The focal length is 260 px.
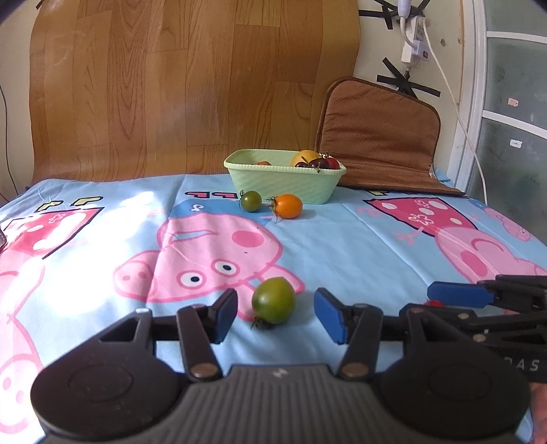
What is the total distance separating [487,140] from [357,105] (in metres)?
0.44

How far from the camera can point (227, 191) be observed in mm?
389

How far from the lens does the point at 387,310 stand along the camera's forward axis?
0.18 meters

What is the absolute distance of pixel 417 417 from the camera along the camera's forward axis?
3.9cm

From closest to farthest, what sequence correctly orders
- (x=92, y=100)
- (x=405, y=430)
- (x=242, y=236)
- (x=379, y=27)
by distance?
1. (x=405, y=430)
2. (x=242, y=236)
3. (x=92, y=100)
4. (x=379, y=27)

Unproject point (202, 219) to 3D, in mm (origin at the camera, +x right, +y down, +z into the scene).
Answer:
(-91, -18, 286)

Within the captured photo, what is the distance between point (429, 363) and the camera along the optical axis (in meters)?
0.06

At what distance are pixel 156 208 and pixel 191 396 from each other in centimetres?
29.8

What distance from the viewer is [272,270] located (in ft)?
0.70

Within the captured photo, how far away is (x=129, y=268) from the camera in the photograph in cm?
19.2

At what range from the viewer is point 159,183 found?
391 mm

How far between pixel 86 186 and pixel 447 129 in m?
0.94

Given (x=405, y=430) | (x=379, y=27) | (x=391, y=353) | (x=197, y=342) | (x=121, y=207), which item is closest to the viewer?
(x=405, y=430)

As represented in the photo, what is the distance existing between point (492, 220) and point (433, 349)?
505 mm

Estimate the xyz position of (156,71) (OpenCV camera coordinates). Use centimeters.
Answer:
(-24.5, -32.3, 38.2)

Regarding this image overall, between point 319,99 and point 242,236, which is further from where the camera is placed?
point 319,99

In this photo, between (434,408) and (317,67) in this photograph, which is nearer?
(434,408)

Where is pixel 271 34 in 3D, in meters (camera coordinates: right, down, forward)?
(-0.017, -0.394, 0.385)

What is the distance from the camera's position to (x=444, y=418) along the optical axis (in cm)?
3.6

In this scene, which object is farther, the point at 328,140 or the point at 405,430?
the point at 328,140

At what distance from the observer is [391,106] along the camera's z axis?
518 mm

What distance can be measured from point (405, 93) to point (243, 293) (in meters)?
0.63

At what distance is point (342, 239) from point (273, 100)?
0.36 m
